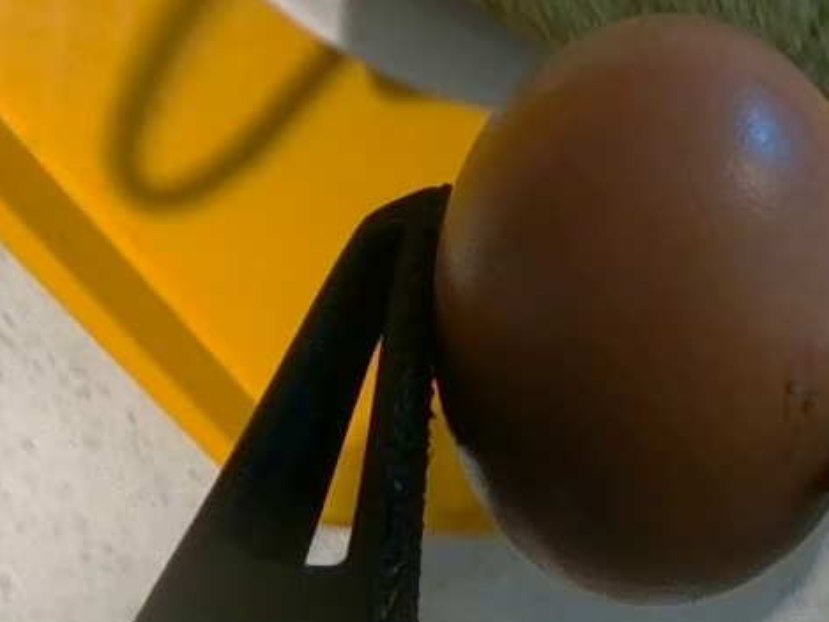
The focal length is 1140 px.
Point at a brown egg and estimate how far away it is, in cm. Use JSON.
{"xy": [665, 248], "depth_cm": 8.8}
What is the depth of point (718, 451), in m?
0.090
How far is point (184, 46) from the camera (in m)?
0.219
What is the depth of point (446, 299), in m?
0.100
